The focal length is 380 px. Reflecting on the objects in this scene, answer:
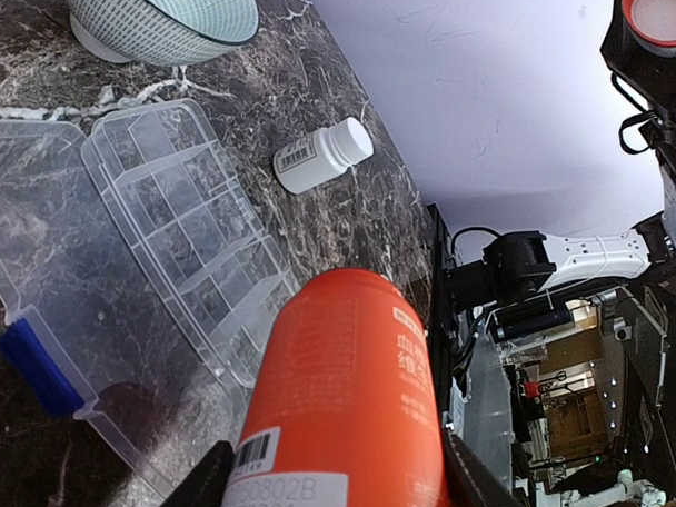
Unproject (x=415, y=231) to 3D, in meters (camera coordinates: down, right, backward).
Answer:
(-0.029, 0.104, -0.509)

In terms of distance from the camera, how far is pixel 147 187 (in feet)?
0.498

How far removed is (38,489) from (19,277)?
67mm

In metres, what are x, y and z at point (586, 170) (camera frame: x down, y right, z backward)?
(-0.153, 0.460, -0.592)

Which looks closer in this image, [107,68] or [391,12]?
[107,68]

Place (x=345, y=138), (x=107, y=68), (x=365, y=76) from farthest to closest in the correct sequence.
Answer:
(x=365, y=76)
(x=345, y=138)
(x=107, y=68)

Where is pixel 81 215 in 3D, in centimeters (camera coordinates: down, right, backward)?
(-1.4, -9.5, -12.0)

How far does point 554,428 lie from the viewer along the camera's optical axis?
3.513 m

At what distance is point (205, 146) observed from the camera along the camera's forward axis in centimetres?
19.4

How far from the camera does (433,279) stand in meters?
0.508

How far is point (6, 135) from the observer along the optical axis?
0.095 meters

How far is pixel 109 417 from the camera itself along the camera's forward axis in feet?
0.343

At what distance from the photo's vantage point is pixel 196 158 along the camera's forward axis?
0.607 feet

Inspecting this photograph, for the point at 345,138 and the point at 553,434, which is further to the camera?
the point at 553,434

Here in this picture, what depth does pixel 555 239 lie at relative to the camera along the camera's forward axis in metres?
0.464

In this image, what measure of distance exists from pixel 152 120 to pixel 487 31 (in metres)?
0.563

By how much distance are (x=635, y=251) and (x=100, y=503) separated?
25.02 inches

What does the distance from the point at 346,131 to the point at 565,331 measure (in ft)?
2.569

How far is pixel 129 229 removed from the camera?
13.8 cm

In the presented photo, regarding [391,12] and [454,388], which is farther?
[391,12]

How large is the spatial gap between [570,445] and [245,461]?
15.287ft

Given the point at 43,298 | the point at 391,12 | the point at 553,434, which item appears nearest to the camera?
the point at 43,298

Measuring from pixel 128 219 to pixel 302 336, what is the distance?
9.3 cm
